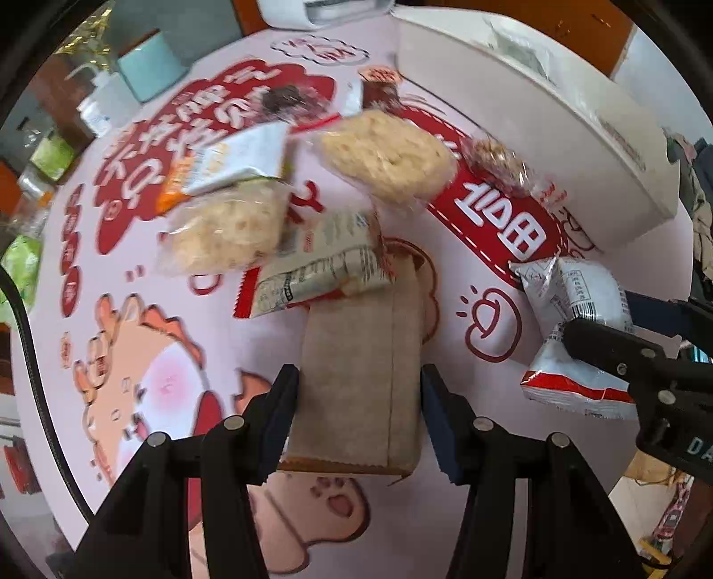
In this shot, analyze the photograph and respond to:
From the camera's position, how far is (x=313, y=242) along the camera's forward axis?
0.133 meters

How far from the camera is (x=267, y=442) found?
0.071m

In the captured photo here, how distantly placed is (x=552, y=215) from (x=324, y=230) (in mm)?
187

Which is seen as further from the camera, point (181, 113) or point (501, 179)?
point (181, 113)

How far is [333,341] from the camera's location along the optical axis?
11.9cm

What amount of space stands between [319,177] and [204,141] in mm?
154

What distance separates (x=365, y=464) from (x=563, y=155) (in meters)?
0.236

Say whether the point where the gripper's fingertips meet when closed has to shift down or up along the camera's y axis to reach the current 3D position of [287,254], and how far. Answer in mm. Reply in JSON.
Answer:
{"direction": "up", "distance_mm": 59}

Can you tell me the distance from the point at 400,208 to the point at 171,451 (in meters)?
0.185

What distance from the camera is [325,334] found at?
4.79 inches

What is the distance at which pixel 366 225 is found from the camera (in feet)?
0.416

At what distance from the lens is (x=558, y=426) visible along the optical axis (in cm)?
13.2

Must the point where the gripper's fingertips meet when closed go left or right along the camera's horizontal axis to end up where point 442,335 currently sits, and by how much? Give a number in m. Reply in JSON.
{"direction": "right", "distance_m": 0.052}

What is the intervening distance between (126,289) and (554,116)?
367 millimetres

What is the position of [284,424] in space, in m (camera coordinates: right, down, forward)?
(-0.024, 0.043, 0.087)

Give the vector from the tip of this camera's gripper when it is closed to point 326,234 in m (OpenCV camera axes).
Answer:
(-0.013, -0.068, 0.002)

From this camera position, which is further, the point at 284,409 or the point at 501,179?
the point at 501,179

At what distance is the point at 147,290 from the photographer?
17.5 centimetres

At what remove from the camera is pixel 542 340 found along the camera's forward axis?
14.9cm

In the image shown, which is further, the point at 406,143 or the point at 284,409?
the point at 406,143

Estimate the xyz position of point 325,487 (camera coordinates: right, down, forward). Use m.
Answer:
(-0.017, 0.107, 0.133)

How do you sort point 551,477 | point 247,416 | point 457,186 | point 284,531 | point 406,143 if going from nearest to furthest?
1. point 551,477
2. point 247,416
3. point 284,531
4. point 406,143
5. point 457,186

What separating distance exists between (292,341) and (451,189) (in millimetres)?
155

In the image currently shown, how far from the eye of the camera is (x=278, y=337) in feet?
0.522

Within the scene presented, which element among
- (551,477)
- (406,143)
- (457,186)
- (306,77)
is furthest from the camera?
(306,77)

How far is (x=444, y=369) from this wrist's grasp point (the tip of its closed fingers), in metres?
0.056

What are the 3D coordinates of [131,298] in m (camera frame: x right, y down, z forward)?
(-0.187, -0.004, 0.174)
